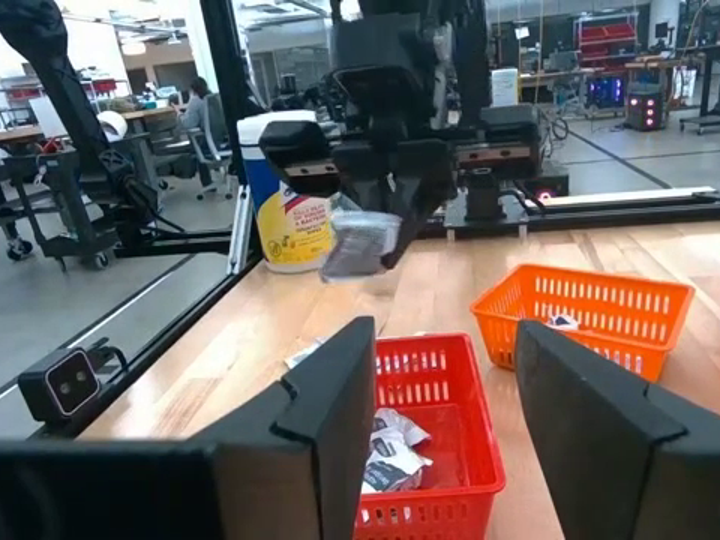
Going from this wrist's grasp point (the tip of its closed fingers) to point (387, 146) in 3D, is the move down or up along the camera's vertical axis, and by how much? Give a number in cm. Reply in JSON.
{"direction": "up", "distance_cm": 9.8}

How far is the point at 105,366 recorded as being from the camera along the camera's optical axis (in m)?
0.492

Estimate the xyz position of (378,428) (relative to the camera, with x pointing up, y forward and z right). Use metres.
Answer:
(-0.111, 0.340, 0.014)

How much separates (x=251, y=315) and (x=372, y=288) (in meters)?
0.158

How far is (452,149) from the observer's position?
307 mm

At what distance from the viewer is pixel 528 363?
0.299ft

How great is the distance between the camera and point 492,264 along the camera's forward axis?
0.664 metres

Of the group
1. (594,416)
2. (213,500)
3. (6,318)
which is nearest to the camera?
(213,500)

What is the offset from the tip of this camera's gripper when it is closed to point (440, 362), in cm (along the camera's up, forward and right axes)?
(-5.2, 26.3, 4.3)

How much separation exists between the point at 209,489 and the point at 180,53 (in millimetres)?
4761

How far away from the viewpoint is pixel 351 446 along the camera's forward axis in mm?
82

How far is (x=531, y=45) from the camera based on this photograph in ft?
12.344

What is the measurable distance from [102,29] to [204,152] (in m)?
1.207

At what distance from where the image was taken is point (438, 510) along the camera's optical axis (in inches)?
9.43

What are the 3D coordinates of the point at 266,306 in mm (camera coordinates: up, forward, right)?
(-47, 635, -119)

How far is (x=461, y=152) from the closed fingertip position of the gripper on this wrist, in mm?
230

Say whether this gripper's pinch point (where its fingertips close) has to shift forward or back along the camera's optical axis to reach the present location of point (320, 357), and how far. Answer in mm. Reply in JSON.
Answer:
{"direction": "back", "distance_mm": 23}

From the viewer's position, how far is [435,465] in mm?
329

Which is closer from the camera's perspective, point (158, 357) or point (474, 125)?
point (474, 125)

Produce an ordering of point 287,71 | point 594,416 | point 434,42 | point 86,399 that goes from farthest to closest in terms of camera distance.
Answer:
point 287,71 > point 86,399 > point 434,42 > point 594,416

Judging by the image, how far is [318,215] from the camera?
0.699 meters

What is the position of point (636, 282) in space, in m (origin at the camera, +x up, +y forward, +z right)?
(-0.012, 0.421, 0.252)

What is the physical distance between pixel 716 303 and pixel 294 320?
465 mm

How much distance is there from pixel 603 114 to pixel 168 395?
15.027 feet

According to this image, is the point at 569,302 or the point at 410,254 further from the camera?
the point at 410,254

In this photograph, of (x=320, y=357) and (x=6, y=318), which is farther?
(x=6, y=318)
